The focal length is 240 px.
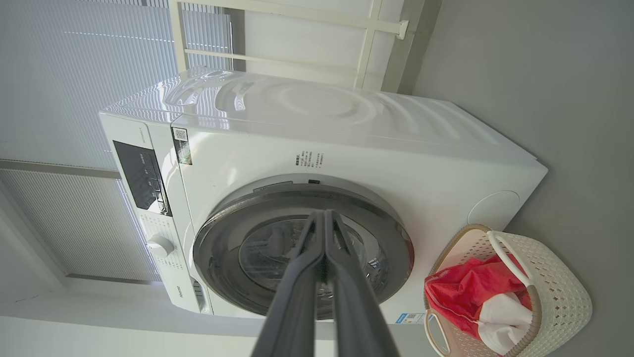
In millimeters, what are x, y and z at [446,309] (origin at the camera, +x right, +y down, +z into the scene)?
(280, 234, 514)

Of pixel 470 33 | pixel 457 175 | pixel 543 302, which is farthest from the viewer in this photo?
pixel 470 33

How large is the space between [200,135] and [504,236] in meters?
0.550

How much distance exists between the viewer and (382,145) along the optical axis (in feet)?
1.387

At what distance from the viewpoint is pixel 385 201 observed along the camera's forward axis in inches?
18.18

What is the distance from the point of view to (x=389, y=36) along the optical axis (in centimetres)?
111.3

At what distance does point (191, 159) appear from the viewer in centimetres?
41.9

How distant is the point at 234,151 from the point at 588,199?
2.007 feet

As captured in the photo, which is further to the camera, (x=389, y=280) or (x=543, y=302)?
(x=389, y=280)

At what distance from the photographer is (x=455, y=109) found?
748 millimetres

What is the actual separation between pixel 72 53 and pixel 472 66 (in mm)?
1684

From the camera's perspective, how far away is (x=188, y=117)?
406 mm

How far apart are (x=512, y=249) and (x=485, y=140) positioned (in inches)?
9.66

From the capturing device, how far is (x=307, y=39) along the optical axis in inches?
44.04

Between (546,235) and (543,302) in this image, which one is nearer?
(543,302)

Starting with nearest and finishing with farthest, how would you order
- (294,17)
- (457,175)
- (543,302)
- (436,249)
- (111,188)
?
(543,302), (457,175), (436,249), (294,17), (111,188)

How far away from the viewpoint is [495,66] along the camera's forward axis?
2.073 ft

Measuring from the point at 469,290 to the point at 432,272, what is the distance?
0.354 feet

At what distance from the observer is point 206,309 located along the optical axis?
0.713m

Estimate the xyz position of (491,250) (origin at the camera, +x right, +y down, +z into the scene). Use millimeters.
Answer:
(383, 109, 518)

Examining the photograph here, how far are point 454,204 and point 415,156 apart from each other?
5.81 inches

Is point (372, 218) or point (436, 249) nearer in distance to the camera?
point (372, 218)

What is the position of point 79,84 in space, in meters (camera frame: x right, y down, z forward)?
(-1.179, -0.580, 1.172)
